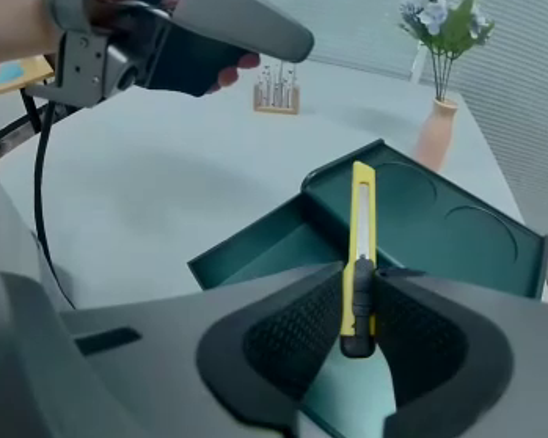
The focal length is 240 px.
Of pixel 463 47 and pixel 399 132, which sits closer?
pixel 463 47

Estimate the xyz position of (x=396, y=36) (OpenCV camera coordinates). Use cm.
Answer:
(42.3, -67.5, 62.3)

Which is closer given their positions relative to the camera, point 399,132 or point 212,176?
point 212,176

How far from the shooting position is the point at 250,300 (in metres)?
0.082

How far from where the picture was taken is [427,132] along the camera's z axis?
0.309 metres

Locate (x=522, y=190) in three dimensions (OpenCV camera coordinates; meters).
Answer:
(1.226, -0.052, 0.777)

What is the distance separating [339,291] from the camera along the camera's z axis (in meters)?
0.112

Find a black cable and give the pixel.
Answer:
[40,208]

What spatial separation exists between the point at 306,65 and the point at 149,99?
60.2 cm

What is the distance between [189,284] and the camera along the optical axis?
0.273 meters

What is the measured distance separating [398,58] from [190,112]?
0.774 m

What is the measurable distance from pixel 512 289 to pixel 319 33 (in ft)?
3.405

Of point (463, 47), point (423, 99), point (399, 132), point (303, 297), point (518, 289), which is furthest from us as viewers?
point (423, 99)

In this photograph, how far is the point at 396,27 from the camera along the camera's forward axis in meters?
0.597

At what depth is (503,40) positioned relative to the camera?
0.404 meters

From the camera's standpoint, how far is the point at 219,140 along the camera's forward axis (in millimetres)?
456

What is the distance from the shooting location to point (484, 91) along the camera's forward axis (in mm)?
578

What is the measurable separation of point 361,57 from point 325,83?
0.288 metres
